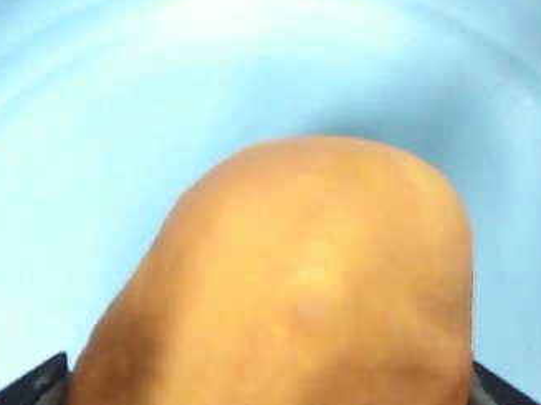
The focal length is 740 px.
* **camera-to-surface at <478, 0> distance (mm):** 152
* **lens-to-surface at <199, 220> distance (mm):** 105
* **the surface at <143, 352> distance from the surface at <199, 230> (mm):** 18
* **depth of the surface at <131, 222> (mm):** 159
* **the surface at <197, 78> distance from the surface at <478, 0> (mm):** 60
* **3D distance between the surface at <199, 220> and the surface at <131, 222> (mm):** 58
